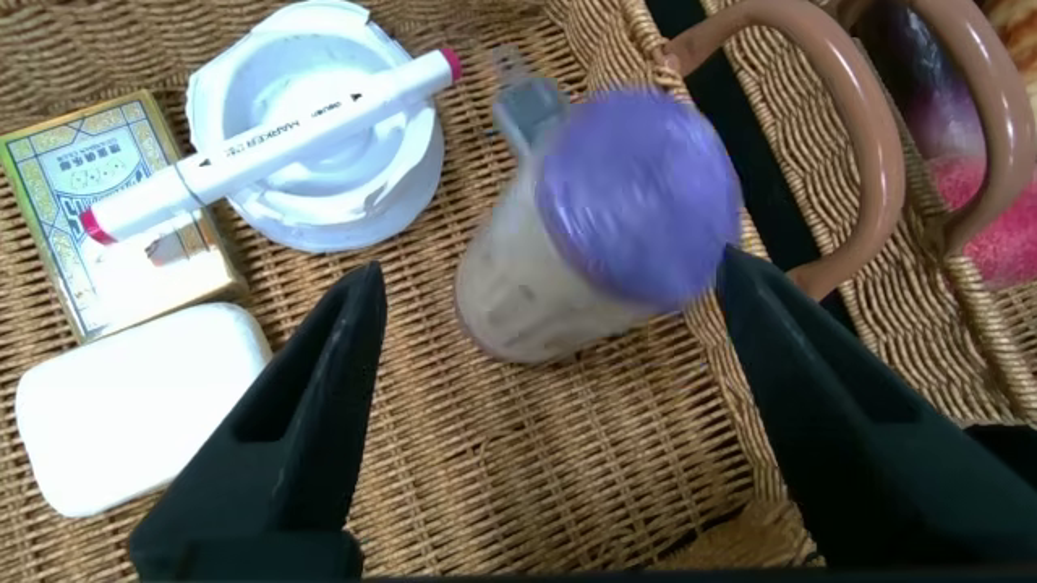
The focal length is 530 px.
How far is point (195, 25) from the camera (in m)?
0.225
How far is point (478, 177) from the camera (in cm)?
25.6
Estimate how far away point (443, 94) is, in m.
0.264
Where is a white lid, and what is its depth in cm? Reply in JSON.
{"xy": [344, 196], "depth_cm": 21.1}
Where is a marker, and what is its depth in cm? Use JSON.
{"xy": [192, 183], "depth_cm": 19.1}
